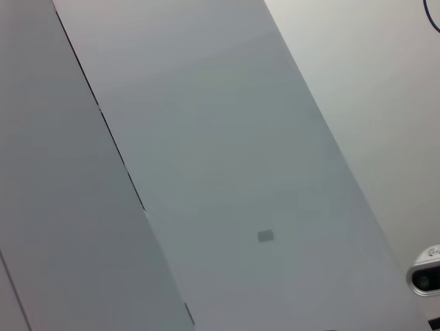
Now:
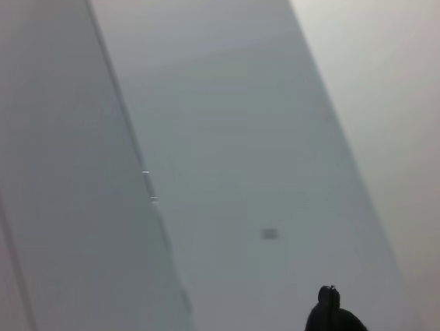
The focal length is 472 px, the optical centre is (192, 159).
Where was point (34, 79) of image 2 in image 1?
[5, 113]
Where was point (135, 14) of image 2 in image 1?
[96, 31]
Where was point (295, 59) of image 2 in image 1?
[262, 62]
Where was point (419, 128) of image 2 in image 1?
[381, 112]
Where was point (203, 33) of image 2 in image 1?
[168, 44]
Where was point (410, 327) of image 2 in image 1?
[405, 312]
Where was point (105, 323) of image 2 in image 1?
out of view
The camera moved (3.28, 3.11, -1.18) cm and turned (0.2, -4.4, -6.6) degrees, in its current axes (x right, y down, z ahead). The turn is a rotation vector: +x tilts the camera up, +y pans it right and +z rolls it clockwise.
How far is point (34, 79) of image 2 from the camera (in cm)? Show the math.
Same point in image 1: (5, 113)
Lens distortion: small
Without the rotation = (5, 113) rotated by (-0.2, 4.4, 6.6) degrees = (52, 97)
Disparity in x = 52 - 34 = 18 px
Pixels from centre = 52 - 192 = -140 px
Depth = (focal length * move right - pixels from centre * move ahead) / disparity = (472 * 3.28 - (-140) * (-1.18)) / 18 = (1548.16 - 165.2) / 18 = 1382.96 / 18 = 76.8 cm
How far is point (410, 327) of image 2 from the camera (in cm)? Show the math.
Same point in image 1: (405, 312)
Lens distortion: small
Without the rotation = (405, 312) rotated by (-0.2, 4.4, 6.6) degrees = (430, 346)
Disparity in x = 430 - 410 = 20 px
Pixels from centre = 430 - 192 = 238 px
Depth = (focal length * move right - pixels from centre * move ahead) / disparity = (472 * 3.28 - 238 * (-1.18)) / 20 = (1548.16 - (-280.84)) / 20 = 1829 / 20 = 91.5 cm
